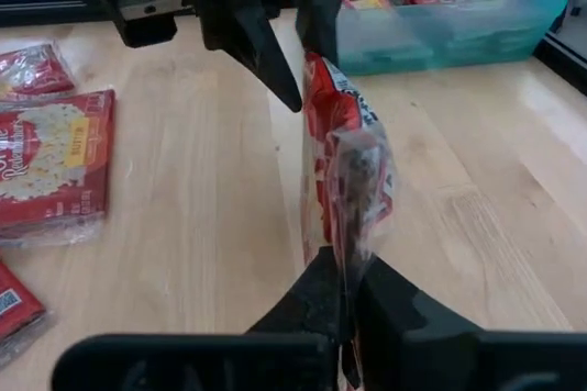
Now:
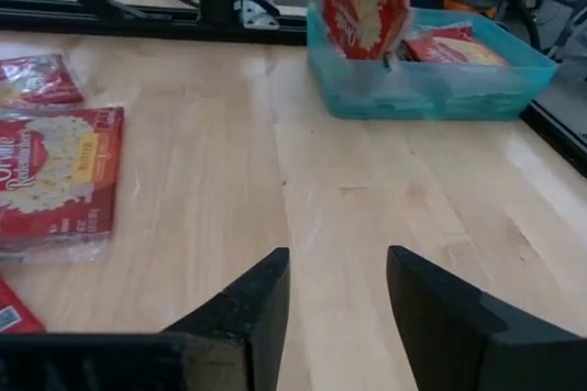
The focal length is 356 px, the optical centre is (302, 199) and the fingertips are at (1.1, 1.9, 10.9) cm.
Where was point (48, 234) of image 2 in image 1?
[44, 219]
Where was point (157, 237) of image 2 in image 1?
[150, 213]
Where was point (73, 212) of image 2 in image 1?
[66, 196]
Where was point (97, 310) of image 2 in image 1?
[95, 288]
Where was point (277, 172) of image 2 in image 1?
[270, 139]
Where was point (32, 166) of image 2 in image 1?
[25, 155]
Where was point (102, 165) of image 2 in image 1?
[94, 148]
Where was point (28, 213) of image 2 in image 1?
[23, 200]
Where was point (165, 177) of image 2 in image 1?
[157, 154]
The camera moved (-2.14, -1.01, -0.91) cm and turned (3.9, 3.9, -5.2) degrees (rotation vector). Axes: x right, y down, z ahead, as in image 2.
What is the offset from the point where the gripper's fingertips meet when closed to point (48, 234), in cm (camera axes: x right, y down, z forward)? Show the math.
Match in image 1: (44, 219)
Lens distortion: small
Without the rotation = (44, 219) rotated by (-3.9, -3.9, 5.2) degrees = (2, 219)
Parallax in x = 2 - 48 = -46 px
Pixels from centre = 2 - 302 = -300 px
Depth = (focal length * move right - pixels from centre * move ahead) / parallax = (356 * (-2.14) - (-300) * (-0.91)) / (-46) = (-761.84 - 273) / (-46) = -1034.84 / (-46) = 22.5 cm
Right of the camera: about -16.2 cm
Down from the camera: about 2.2 cm
From the fingertips = (right, down, depth) - fingertips = (-16.2, 2.2, 22.5) - (1.1, 1.9, 10.9) = (-17.3, 0.3, 11.6) cm
If I closed now, would that point be between the fingertips? no
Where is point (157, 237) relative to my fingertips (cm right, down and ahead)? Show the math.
Match in image 1: (150, 213)
Lens distortion: small
Without the rotation = (150, 213) rotated by (-3.9, -3.9, 5.2) degrees = (118, 223)
Parallax in x = 118 - 157 = -39 px
Pixels from centre = 118 - 302 = -184 px
Depth = (focal length * move right - pixels from centre * move ahead) / parallax = (356 * (-2.14) - (-184) * (-0.91)) / (-39) = (-761.84 - 167.44) / (-39) = -929.28 / (-39) = 23.8 cm
Right of the camera = (x - centre x) * depth / focal length = (157 - 302) * 23.8 / 356 = -9.7 cm
Down from the camera = (y - centre y) * depth / focal length = (237 - 199) * 23.8 / 356 = 2.5 cm
From the fingertips = (right, down, depth) - fingertips = (-9.7, 2.5, 23.8) - (1.1, 1.9, 10.9) = (-10.8, 0.6, 12.9) cm
If I closed now, would that point be between the fingertips? no
